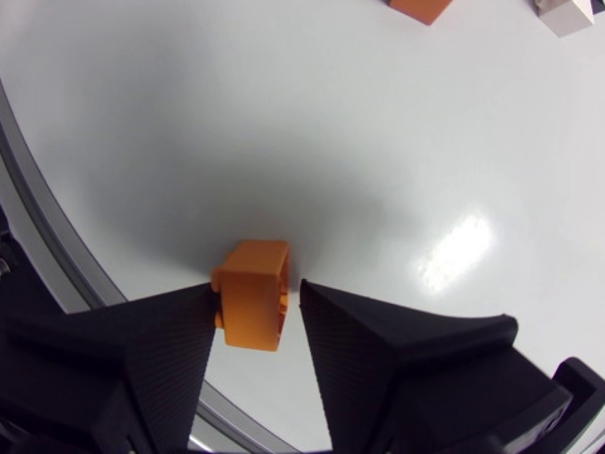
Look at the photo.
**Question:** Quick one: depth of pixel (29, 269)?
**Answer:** 8.5 cm

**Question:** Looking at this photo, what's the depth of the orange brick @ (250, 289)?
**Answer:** 9.5 cm

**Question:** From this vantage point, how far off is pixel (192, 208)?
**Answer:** 11.6 cm

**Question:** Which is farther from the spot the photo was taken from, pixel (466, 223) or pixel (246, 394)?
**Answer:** pixel (246, 394)

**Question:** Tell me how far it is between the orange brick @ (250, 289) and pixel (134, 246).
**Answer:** 7.1 cm

